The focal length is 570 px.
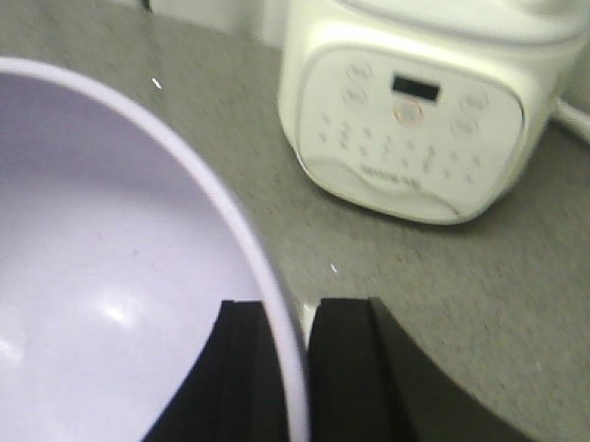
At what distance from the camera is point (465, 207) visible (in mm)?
410

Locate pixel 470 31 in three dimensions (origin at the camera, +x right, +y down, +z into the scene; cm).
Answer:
(10.2, -11.0, 32.6)

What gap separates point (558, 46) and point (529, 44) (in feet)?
0.065

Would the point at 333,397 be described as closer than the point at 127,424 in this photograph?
Yes

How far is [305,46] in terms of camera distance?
0.362 meters

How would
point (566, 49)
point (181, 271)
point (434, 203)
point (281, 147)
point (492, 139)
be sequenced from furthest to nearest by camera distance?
point (281, 147) → point (434, 203) → point (492, 139) → point (566, 49) → point (181, 271)

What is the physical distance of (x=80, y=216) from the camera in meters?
0.149

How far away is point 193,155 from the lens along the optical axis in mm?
105

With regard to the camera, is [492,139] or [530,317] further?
[530,317]

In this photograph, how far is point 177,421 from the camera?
0.077 meters

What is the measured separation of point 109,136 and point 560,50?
11.80 inches

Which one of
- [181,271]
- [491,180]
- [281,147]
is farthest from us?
[281,147]

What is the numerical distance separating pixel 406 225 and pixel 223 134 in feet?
0.583

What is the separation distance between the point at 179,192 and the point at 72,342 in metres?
0.057

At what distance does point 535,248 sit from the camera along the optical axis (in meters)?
0.452

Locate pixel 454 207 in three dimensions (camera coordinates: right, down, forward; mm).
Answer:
(116, -10, 412)

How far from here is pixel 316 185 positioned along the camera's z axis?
472mm

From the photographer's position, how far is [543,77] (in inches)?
13.39

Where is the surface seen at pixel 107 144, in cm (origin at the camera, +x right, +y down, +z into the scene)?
(-4.2, -1.7, 12.8)

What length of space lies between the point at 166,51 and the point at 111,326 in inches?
17.98

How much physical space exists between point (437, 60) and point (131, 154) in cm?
24.9

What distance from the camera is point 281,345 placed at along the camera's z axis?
91 mm

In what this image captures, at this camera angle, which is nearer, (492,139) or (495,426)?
(495,426)
